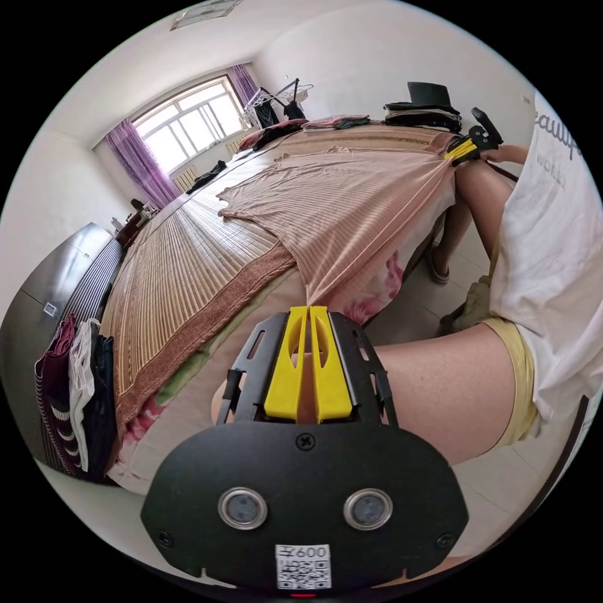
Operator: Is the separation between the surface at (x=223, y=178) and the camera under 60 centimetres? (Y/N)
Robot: N.
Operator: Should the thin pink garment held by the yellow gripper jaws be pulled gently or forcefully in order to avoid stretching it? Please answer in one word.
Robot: Gently
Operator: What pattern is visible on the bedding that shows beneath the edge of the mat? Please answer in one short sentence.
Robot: The bedding has a floral pattern.
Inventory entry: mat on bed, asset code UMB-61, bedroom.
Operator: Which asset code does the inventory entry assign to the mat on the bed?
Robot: Asset code UMB-61
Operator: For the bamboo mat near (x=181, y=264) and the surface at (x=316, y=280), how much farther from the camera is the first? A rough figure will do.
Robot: Approx. 15 centimetres.
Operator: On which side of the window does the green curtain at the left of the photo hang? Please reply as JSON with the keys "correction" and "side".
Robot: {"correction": "The curtain is purple, not green.", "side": "left"}
